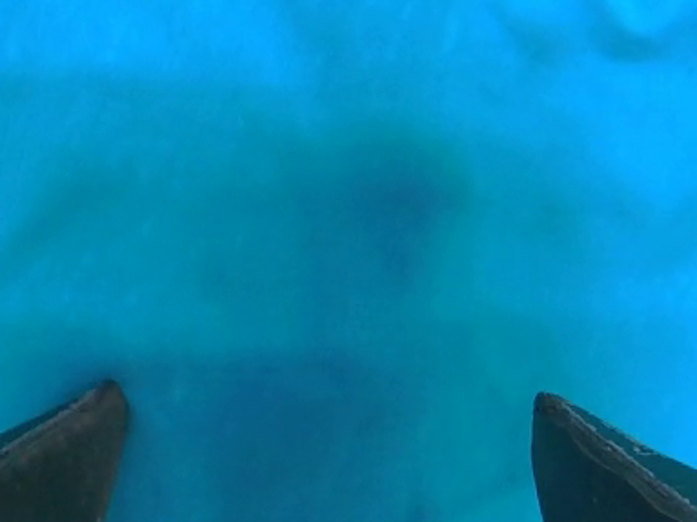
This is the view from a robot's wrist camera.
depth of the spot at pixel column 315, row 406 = 16.0 cm.
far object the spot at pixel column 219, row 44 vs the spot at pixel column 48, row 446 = The spot at pixel column 219, row 44.
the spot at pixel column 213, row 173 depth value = 15.0 cm.
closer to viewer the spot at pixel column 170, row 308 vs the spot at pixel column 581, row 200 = The spot at pixel column 170, row 308.
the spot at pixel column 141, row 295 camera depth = 14.7 cm.
